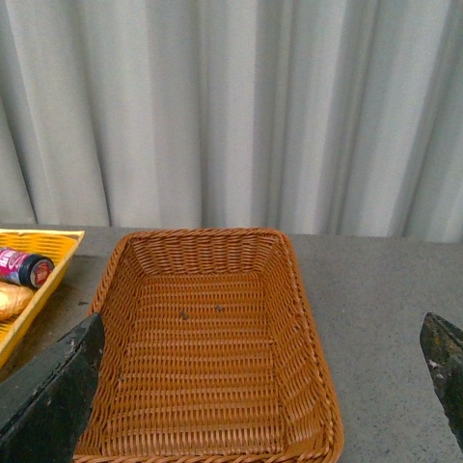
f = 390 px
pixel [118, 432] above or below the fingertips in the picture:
Below
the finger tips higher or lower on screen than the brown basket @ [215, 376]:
Higher
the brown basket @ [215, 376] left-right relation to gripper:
Left
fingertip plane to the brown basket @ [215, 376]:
19.9 centimeters
